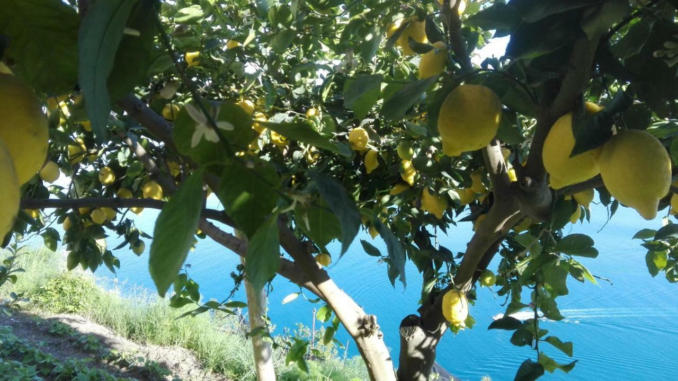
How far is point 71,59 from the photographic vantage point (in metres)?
0.28

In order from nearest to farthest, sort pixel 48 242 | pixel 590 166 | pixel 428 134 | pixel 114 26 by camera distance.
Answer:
pixel 114 26 → pixel 590 166 → pixel 428 134 → pixel 48 242

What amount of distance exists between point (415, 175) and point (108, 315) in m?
4.22

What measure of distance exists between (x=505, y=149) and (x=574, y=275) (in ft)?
1.14

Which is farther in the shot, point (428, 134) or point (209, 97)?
point (209, 97)

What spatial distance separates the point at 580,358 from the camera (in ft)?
10.6

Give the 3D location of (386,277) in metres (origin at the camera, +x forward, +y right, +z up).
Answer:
(3.96, 0.41, -0.76)

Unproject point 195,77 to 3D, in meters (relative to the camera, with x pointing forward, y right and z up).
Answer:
(1.23, -0.39, 0.31)

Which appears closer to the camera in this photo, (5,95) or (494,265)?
(5,95)

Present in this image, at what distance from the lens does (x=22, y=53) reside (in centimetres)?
27

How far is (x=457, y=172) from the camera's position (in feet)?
3.55

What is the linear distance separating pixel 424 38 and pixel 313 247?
0.68 meters

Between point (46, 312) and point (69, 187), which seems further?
point (46, 312)

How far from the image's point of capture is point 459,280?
3.99 ft

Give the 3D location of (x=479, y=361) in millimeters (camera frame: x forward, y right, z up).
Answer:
(3523, 1087, -1319)

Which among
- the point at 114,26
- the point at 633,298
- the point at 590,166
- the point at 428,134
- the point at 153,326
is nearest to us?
the point at 114,26

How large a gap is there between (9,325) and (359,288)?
2.97 metres

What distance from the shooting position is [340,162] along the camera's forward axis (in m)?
1.39

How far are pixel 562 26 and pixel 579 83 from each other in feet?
0.25

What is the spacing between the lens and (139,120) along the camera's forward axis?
71 centimetres

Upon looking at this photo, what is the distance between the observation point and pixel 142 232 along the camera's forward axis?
157 centimetres

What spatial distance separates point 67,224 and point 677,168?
1.69 metres

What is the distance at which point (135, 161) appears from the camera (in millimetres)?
1229
